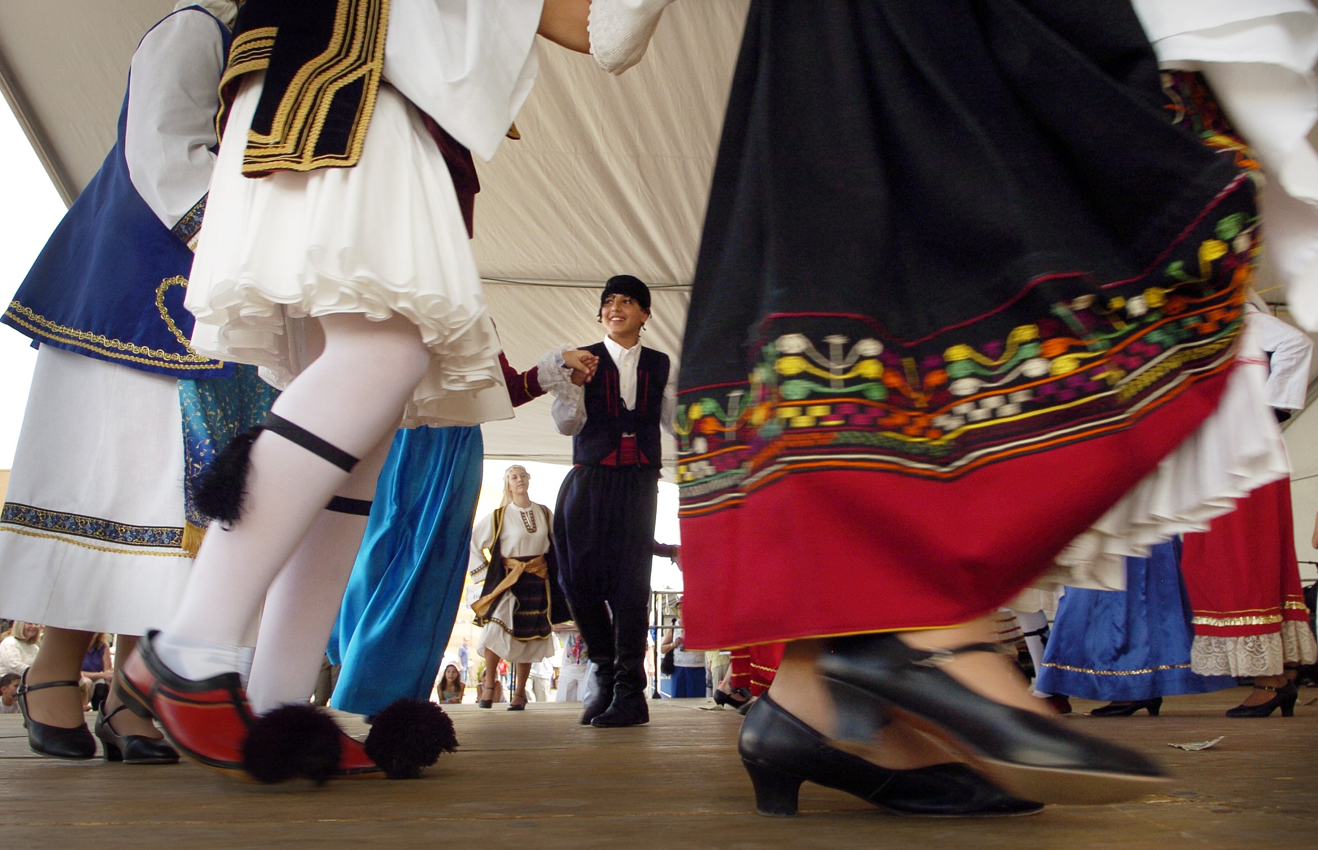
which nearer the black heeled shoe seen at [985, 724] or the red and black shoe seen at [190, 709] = the black heeled shoe
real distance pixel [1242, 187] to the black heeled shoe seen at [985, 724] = 51.6 cm
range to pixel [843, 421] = 108.4 cm
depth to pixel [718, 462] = 116.3 cm
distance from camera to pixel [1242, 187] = 109.8 cm
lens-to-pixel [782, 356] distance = 110.1 cm
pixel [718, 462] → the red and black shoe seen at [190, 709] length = 58.0 cm
